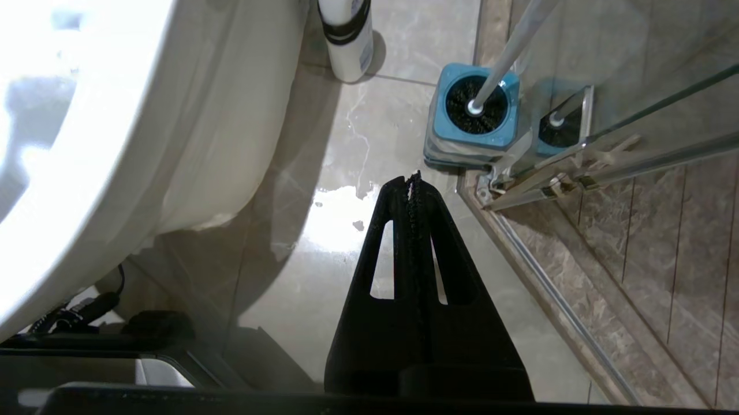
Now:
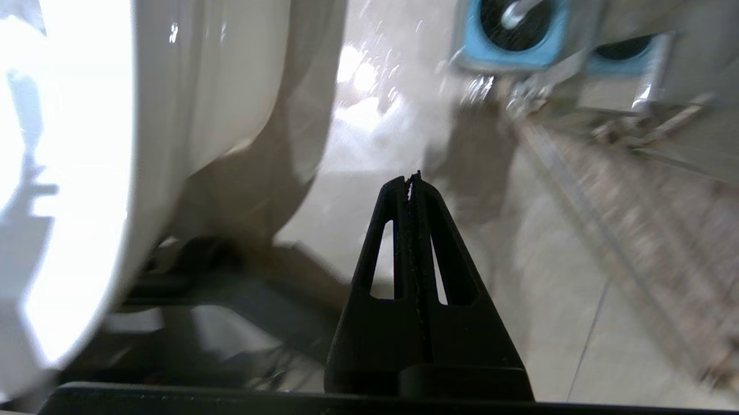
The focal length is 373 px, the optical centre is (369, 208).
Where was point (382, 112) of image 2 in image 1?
[360, 197]
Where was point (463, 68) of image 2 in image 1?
[432, 161]
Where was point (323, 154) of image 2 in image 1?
[299, 234]
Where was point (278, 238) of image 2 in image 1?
[241, 321]
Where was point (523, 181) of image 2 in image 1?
[492, 270]
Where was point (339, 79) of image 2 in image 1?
[324, 167]
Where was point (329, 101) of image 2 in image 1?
[312, 185]
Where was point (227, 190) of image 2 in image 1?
[196, 265]
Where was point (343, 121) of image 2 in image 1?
[322, 204]
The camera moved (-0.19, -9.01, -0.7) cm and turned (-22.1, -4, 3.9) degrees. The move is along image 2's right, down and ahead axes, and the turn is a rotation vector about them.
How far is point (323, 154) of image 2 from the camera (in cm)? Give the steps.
Same point in image 1: (299, 234)
Lens distortion: small
Without the rotation = (299, 234) rotated by (22.1, 4, -3.9) degrees = (320, 91)
Shift in y = 91 − 154 = -63 px
Pixels from centre = 91 − 208 = -117 px
Depth = (focal length × move down − pixels from centre × move ahead) ÷ shift = (373 × (-9.01) − (-117) × (-0.7)) ÷ (-63) = (-3360.73 − 81.9) ÷ (-63) = -3442.63 ÷ (-63) = 54.6 cm
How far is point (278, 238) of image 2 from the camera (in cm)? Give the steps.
Same point in image 1: (241, 321)
Lens distortion: small
Without the rotation = (241, 321) rotated by (22.1, 4, -3.9) degrees = (277, 180)
Shift in y = 180 − 238 = -58 px
Pixels from centre = 180 − 208 = -28 px
Depth = (focal length × move down − pixels from centre × move ahead) ÷ shift = (373 × (-9.01) − (-28) × (-0.7)) ÷ (-58) = (-3360.73 − 19.6) ÷ (-58) = -3380.33 ÷ (-58) = 58.3 cm
